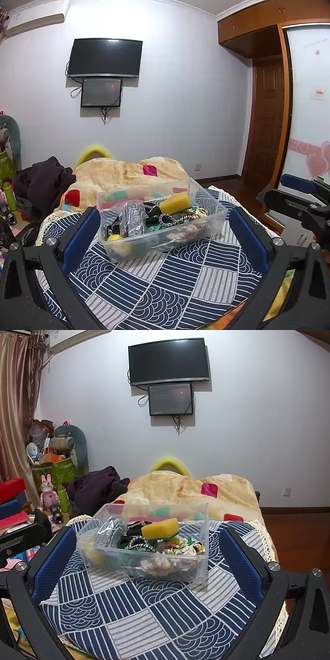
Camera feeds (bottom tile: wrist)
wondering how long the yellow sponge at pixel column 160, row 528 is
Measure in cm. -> Approx. 6.9 centimeters
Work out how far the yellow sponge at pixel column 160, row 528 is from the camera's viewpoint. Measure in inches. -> Approx. 11.8 inches
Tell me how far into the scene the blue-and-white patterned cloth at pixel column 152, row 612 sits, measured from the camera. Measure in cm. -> Approx. 22.0 centimeters
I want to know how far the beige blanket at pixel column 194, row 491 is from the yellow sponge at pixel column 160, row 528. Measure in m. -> Approx. 0.576 meters
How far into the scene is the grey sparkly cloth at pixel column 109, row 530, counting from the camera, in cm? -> Approx. 32.0 centimeters
